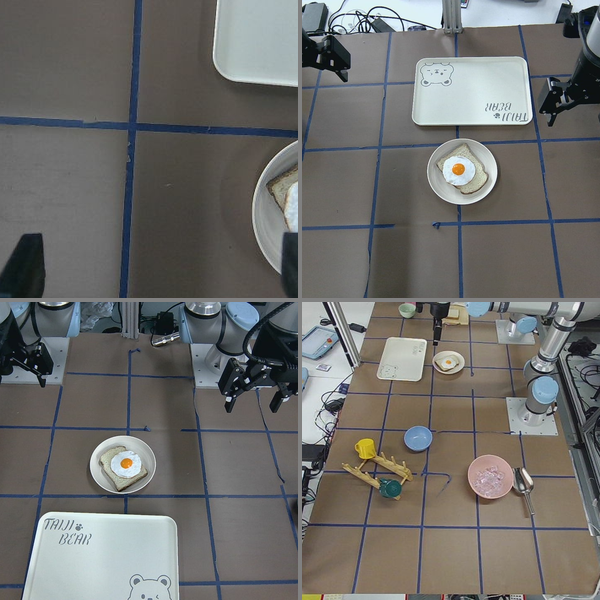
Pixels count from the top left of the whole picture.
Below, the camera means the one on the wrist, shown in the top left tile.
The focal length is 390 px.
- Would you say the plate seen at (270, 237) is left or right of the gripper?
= right
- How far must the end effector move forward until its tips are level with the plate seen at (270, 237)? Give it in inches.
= 13
